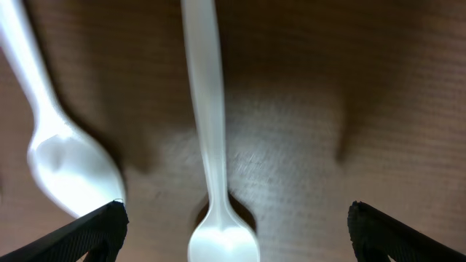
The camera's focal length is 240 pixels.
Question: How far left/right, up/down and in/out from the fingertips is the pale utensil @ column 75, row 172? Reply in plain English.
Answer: Approximately 71 millimeters to the left, 9 millimeters up and 16 millimeters forward.

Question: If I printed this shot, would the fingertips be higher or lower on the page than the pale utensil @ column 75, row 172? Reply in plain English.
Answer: The fingertips are lower in the shot.

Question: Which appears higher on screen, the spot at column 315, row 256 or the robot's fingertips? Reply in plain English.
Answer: The robot's fingertips are higher in the camera image.

